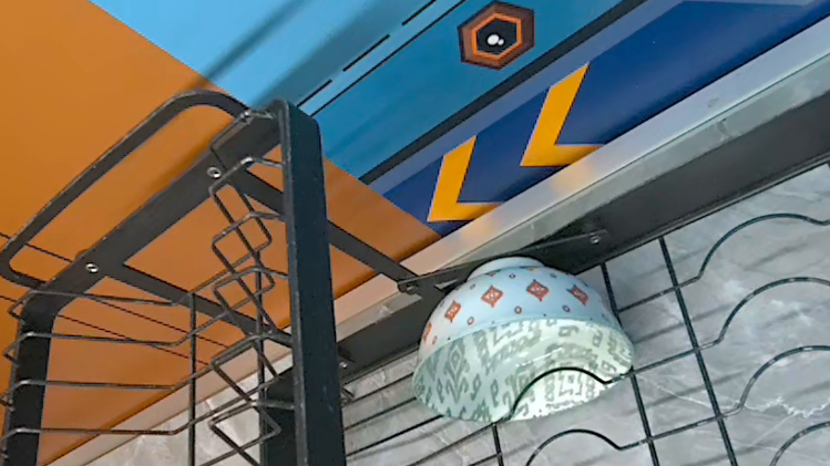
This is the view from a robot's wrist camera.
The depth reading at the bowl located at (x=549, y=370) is 42.2 cm.
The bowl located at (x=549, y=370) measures 10.4 cm across.
